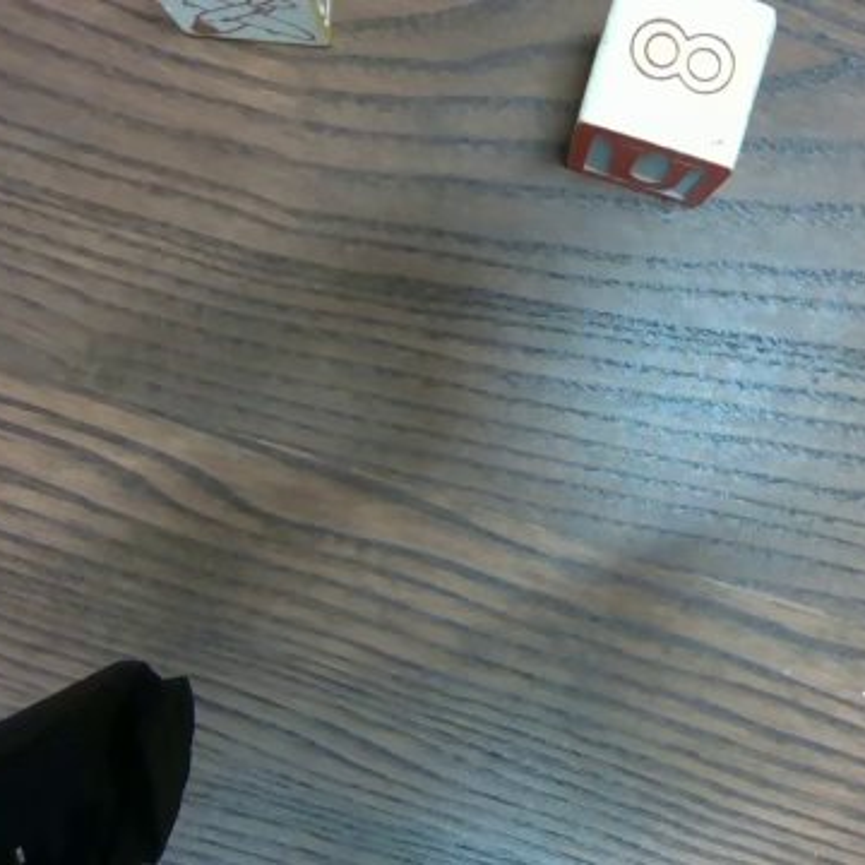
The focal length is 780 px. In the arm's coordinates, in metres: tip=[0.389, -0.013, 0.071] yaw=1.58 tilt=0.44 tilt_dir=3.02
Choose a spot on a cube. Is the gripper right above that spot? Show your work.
Cube: pixel (681, 56)
Where the gripper would land: (522, 582)
Offset right in the picture ~ 0.027 m
Offset up in the picture ~ 0.101 m
Picture right, in the arm's axes = (cos(yaw), sin(yaw)) = (cos(1.58), sin(1.58)) = (-0.009, 1.000)
Picture up, in the arm's axes = (-sin(yaw), cos(yaw)) = (-1.000, -0.009)
Move = offset right * picture right + offset up * picture up = 0.027 * (-0.009, 1.000) + 0.101 * (-1.000, -0.009) = (-0.101, 0.026) m
Goal = tip + move = (0.389, -0.013) + (-0.101, 0.026) = (0.288, 0.013) m
Length of the move = sqrt((-0.101)**2 + 0.026**2) = 0.104 m
Lined up (within 0.02 m)? 0.104 >= 0.02, so no
